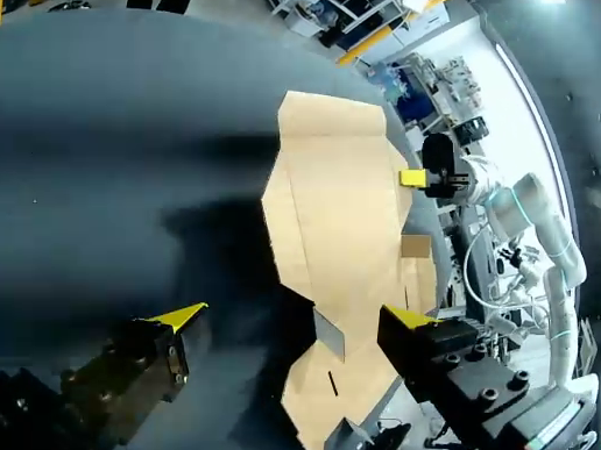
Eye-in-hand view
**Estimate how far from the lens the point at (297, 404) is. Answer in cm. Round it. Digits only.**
19

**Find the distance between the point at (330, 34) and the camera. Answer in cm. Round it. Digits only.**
255

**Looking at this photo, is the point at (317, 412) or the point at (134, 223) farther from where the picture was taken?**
point at (317, 412)

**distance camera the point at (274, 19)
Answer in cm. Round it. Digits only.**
203

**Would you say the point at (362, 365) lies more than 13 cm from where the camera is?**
Yes

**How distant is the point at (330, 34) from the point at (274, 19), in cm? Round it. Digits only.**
90

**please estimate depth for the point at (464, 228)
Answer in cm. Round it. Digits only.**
114

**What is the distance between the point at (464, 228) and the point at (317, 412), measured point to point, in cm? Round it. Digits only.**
130

